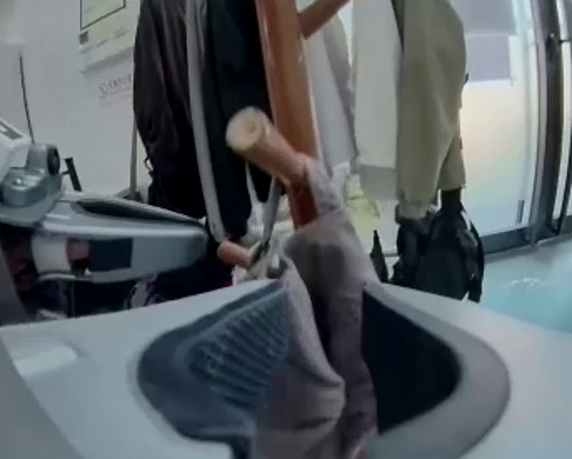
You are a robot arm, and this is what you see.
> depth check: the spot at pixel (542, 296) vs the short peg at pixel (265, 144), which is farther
The spot at pixel (542, 296) is the more distant one.
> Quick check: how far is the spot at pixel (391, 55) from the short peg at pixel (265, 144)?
Around 0.475 m, point to point.
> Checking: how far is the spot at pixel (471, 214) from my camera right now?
Depth: 1.162 m.
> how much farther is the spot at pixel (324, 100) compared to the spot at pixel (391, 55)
About 0.094 m further away.
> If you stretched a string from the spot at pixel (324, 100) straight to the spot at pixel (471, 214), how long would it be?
approx 1.164 m
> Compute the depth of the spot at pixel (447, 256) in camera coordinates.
0.627 m from the camera.
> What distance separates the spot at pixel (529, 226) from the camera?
Depth: 1.082 m.
